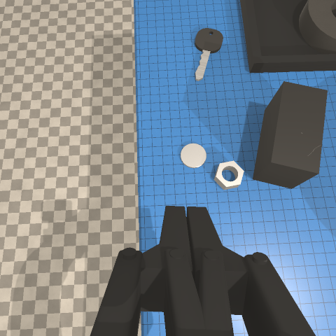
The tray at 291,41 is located 22 centimeters from the end effector's fingertips.
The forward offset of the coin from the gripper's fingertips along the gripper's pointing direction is 11 centimeters.
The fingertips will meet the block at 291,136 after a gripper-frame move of 8 centimeters right, 3 centimeters up and 7 centimeters forward.
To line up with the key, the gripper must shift right.
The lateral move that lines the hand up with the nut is 4 centimeters right.
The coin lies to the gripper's right.
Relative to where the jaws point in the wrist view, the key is 9 centimeters up.
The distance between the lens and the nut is 22 centimeters.
